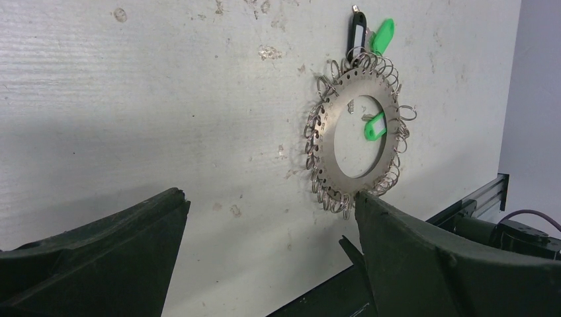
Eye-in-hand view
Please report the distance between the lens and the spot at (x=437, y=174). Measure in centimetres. 44.1
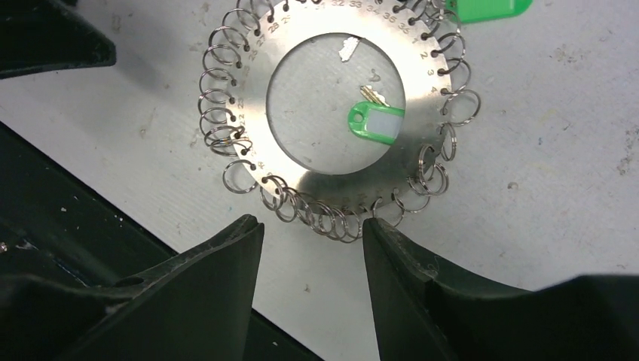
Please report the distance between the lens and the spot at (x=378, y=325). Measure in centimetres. 11.6
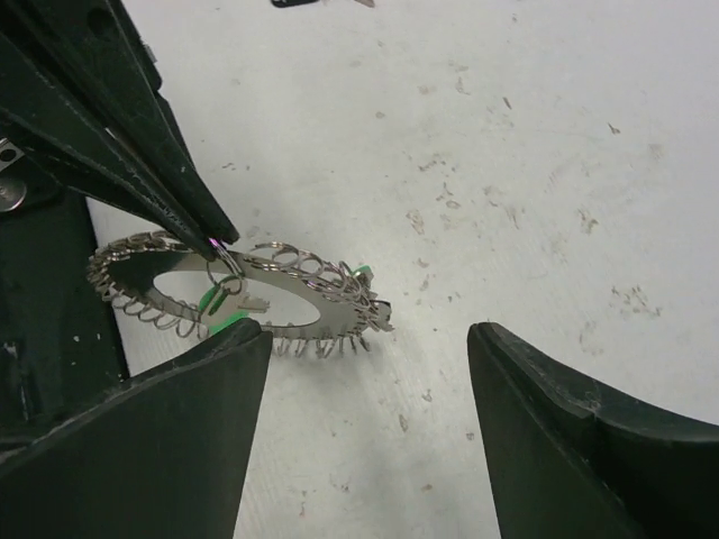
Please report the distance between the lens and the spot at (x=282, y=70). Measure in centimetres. 42.1
